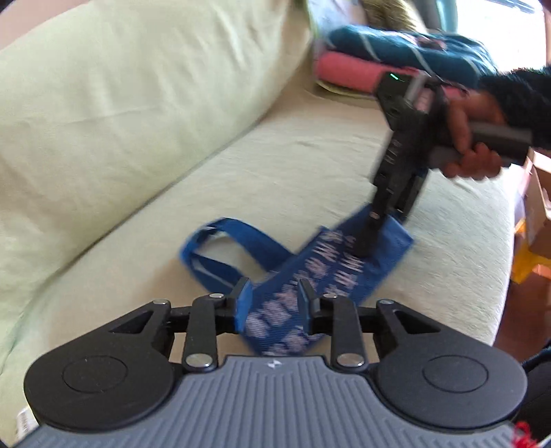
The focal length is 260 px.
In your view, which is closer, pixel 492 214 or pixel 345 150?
pixel 492 214

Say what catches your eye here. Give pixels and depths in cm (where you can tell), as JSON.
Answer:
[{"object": "pale green sofa seat", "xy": [276, 165], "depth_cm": 38.5}, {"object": "folded blue cloth shopping bag", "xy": [320, 272]}]

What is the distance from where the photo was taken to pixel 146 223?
0.37 m

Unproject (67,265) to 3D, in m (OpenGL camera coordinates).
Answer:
(-0.384, -0.071, -0.348)

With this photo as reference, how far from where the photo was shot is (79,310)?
0.27 metres

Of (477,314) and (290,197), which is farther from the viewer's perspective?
(290,197)

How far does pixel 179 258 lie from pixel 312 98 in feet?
1.60

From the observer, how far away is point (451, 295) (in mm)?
184

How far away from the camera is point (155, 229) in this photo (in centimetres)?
35.1

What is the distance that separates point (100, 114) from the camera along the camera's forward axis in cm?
27.5

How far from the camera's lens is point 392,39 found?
44.1 centimetres

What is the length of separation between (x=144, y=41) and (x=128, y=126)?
13.8cm

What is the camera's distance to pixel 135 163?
0.35 m

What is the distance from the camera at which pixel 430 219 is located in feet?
0.80

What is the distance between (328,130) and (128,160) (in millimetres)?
341

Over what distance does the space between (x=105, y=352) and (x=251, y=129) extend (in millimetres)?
513

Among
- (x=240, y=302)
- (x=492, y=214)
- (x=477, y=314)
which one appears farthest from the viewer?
(x=492, y=214)

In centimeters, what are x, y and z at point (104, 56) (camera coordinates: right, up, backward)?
(-24.2, 23.9, -23.7)
